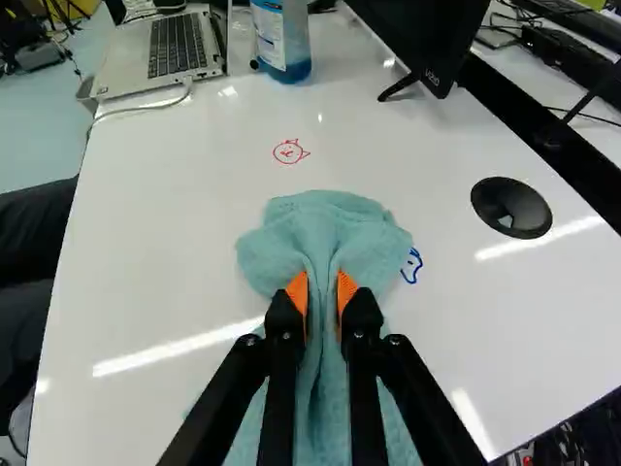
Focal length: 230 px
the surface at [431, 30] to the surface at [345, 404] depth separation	14.9 cm
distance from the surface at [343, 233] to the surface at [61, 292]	28.7 cm
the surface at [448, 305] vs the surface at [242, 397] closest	The surface at [242, 397]
